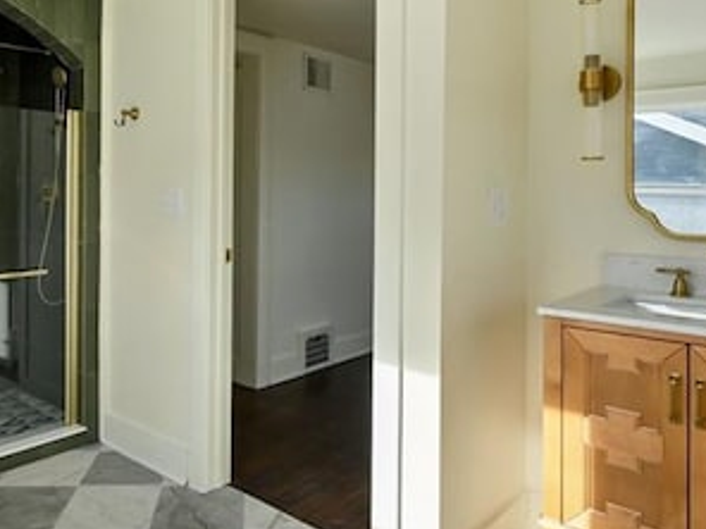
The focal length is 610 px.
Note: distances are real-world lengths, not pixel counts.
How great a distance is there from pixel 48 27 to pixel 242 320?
6.83ft

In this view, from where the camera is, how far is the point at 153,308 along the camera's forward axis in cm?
268

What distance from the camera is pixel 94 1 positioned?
2641 mm

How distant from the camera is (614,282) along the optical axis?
222cm

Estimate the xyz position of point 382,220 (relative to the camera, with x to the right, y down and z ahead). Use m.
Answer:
(0.08, -0.15, 1.94)

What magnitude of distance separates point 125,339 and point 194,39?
1.43 meters

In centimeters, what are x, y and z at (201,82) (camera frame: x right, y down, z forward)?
(-63, -75, 236)

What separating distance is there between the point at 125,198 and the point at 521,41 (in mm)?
1824

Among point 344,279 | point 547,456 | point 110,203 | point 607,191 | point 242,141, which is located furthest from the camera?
point 344,279

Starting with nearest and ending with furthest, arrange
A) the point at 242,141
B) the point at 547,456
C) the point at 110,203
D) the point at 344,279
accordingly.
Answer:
the point at 547,456 < the point at 110,203 < the point at 242,141 < the point at 344,279

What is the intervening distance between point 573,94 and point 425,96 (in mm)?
717

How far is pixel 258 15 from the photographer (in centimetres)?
323

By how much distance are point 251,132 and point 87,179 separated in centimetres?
122

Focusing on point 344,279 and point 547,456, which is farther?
point 344,279

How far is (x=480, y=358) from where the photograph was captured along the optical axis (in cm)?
210

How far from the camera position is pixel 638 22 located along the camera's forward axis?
2085mm

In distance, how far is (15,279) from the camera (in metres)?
2.77

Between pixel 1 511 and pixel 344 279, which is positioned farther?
pixel 344 279

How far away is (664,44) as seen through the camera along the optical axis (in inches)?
81.0

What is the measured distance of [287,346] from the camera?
13.2ft

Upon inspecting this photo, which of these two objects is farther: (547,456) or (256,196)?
(256,196)

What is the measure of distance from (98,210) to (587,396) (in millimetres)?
2211

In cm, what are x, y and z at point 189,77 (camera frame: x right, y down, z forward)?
(-70, -79, 241)
